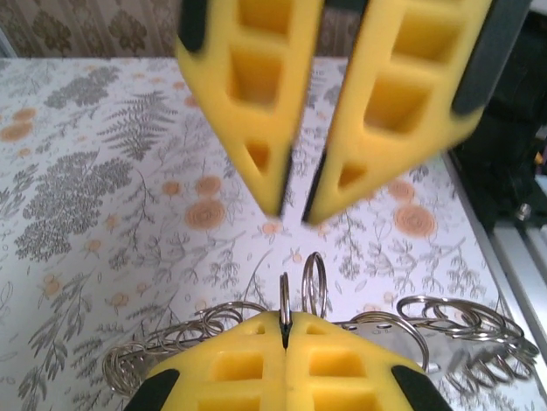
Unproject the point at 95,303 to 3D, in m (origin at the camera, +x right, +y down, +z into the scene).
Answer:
(-0.144, 0.079, 0.276)

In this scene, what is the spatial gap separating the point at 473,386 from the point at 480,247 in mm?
124

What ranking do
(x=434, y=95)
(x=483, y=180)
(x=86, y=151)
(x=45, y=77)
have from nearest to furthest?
1. (x=434, y=95)
2. (x=483, y=180)
3. (x=86, y=151)
4. (x=45, y=77)

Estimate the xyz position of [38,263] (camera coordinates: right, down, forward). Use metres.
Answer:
(-0.209, 0.052, 0.304)

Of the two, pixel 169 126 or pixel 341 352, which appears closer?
pixel 341 352

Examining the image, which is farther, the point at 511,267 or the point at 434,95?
the point at 511,267

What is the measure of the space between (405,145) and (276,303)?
227 mm

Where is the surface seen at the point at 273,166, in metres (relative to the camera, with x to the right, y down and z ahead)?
(0.000, -0.008, 0.068)

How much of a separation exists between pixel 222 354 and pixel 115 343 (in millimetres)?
223

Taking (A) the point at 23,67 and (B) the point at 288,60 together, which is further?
(A) the point at 23,67

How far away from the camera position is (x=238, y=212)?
1.105 ft

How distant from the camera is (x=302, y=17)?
2.40 inches

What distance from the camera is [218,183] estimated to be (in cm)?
36.6

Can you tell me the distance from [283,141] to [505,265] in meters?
0.31

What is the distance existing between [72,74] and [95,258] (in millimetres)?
390

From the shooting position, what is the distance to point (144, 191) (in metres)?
0.36

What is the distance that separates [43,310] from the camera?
0.27 m

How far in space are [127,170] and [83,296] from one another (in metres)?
0.15

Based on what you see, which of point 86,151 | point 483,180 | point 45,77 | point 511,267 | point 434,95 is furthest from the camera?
point 45,77

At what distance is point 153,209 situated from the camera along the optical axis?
34.3cm

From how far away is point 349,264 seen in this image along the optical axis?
292 millimetres

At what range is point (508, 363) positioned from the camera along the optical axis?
231 millimetres

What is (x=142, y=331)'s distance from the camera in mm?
259
